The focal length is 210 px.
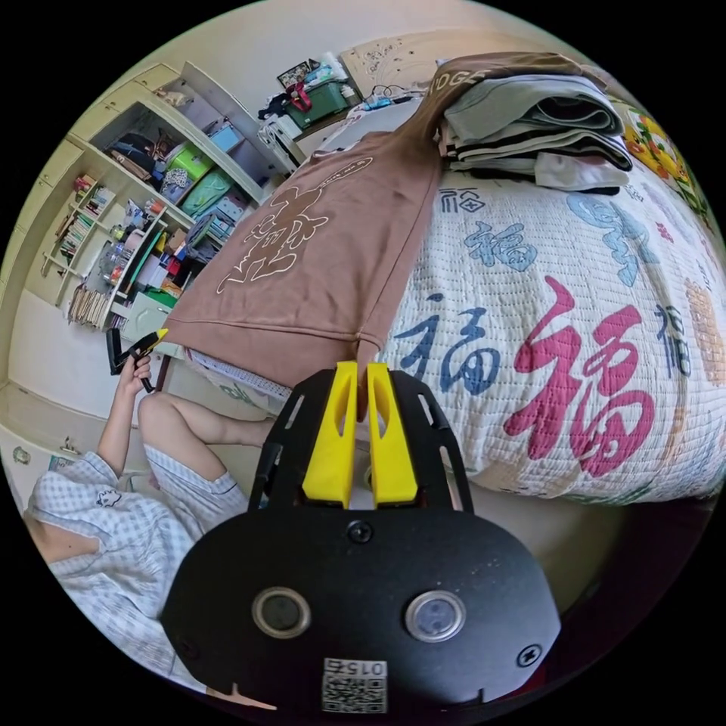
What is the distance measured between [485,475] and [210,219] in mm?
2122

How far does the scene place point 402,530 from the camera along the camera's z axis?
4.4 cm

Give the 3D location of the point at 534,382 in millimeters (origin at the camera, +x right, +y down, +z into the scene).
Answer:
(148, 12, 152)

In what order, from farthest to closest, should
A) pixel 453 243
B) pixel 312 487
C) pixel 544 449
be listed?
1. pixel 453 243
2. pixel 544 449
3. pixel 312 487

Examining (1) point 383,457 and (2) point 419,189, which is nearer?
(1) point 383,457

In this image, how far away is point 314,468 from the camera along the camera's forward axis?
6.6 cm

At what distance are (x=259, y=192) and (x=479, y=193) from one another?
2.78 m

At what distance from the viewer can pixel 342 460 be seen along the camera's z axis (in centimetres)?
6.9

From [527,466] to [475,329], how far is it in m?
0.15

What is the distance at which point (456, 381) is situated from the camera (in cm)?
18.9

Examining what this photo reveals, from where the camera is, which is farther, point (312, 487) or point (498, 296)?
point (498, 296)

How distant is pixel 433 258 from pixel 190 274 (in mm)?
2815

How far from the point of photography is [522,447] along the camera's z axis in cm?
16.5

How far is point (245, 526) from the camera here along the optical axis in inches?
1.69

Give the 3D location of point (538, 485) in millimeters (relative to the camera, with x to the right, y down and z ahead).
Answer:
(196, 131, 172)

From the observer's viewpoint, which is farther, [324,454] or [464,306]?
[464,306]

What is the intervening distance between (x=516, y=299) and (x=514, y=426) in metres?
0.13

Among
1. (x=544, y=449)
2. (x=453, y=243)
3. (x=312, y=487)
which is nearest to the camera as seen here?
(x=312, y=487)

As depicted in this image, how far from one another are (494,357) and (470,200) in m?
0.25

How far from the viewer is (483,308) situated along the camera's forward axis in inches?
7.90

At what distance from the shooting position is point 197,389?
58.31 inches

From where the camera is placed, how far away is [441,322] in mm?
208

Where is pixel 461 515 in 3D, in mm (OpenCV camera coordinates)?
(26, 40, 46)
